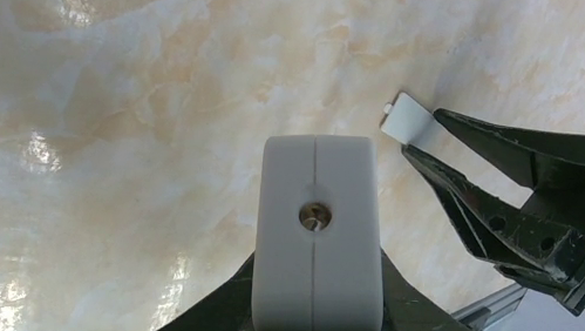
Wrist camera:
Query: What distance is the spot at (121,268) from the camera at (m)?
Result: 0.199 meters
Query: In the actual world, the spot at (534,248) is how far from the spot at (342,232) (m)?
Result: 0.175 meters
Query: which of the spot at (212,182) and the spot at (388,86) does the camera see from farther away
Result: The spot at (388,86)
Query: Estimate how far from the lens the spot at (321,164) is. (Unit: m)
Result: 0.090 meters
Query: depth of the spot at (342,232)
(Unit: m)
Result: 0.084 meters
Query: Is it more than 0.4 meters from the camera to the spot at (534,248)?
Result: No
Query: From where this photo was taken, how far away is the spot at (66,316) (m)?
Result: 0.191 meters
